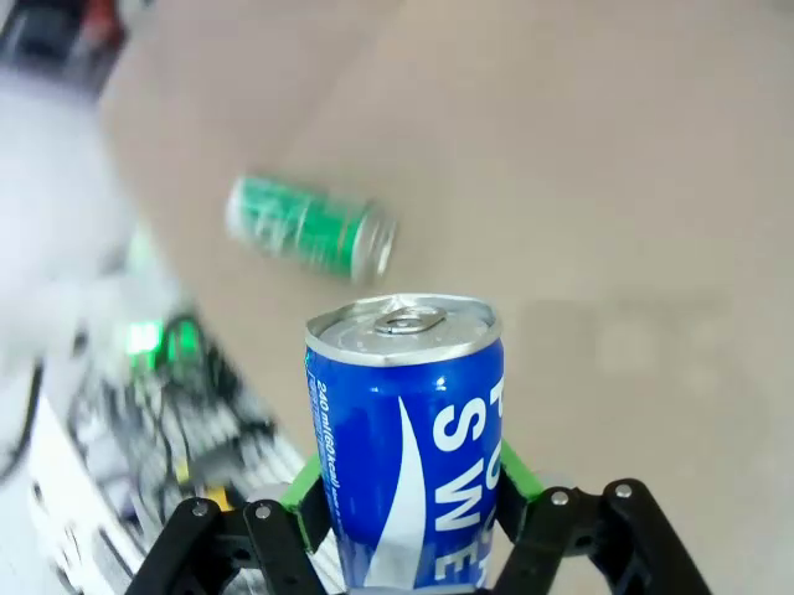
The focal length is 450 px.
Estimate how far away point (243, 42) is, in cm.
38.7
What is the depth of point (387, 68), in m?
0.33
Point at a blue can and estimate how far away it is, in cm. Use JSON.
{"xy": [403, 435], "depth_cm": 9.4}
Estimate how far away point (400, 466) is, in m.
0.10
